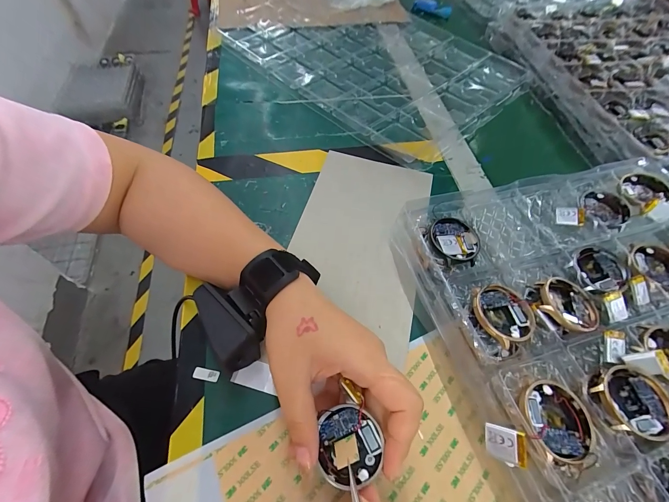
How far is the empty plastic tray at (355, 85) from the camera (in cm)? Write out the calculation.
Edges: (222, 31), (527, 82)
Real size ≈ 49.5 cm
Size in pixels = √((527 − 222)² + (82 − 31)²) = 309 px
Focal length ≈ 310 px
Depth = focal length × real size ÷ size in pixels = 310 × 49.5 ÷ 309 = 49.7 cm
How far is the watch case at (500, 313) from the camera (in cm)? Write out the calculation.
Edges: (477, 289), (528, 340)
Real size ≈ 5.4 cm
Size in pixels = √((528 − 477)² + (340 − 289)²) = 72 px
Depth = focal length × real size ÷ size in pixels = 310 × 5.4 ÷ 72 = 23.2 cm
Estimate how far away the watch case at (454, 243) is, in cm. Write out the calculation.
Edges: (430, 240), (479, 240)
Real size ≈ 4.3 cm
Size in pixels = 479 − 430 = 49 px
Depth = focal length × real size ÷ size in pixels = 310 × 4.3 ÷ 49 = 27.2 cm
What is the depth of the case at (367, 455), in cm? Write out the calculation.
Edges: (348, 403), (348, 490)
Real size ≈ 5.3 cm
Size in pixels = 490 − 403 = 87 px
Depth = focal length × real size ÷ size in pixels = 310 × 5.3 ÷ 87 = 18.9 cm
